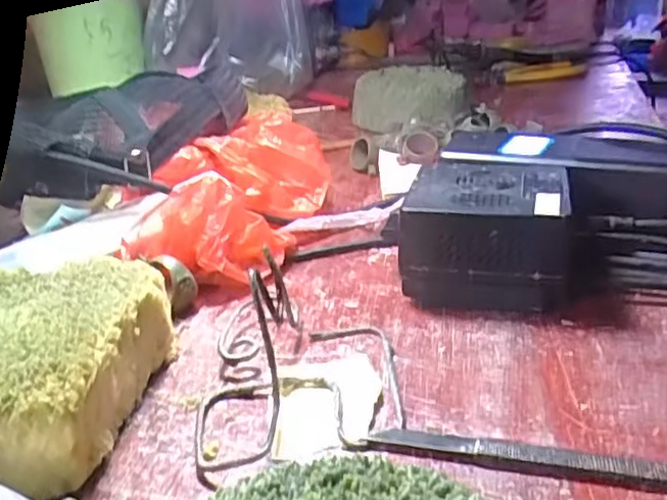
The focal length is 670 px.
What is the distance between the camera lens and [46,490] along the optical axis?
214 millimetres

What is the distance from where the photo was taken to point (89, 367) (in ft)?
0.71

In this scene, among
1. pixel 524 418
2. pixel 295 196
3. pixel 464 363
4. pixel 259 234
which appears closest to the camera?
pixel 524 418

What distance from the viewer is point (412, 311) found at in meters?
0.32

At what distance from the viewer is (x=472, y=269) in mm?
310

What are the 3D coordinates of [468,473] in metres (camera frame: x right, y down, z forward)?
(0.044, 0.074, 0.221)

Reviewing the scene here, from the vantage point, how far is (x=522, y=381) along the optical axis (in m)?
0.26

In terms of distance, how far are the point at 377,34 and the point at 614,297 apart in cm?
74.2

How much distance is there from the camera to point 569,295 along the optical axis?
1.004ft

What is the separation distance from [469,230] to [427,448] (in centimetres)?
11.1

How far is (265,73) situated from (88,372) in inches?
23.69

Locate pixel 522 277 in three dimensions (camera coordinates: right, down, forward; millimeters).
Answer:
(86, 12, 304)

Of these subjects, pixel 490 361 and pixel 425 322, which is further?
pixel 425 322

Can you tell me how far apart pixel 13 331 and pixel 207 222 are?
11.7cm

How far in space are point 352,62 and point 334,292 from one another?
628 mm

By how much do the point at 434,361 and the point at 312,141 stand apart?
192 millimetres

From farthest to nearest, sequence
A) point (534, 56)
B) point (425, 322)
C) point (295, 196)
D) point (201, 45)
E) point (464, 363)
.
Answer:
1. point (534, 56)
2. point (201, 45)
3. point (295, 196)
4. point (425, 322)
5. point (464, 363)

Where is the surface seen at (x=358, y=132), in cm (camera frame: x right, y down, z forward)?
(2.3, -11.1, 63.0)

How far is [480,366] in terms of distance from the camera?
27.5 centimetres

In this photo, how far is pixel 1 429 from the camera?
0.21m

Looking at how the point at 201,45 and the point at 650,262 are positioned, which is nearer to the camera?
the point at 650,262

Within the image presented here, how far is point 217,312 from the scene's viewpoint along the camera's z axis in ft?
1.08
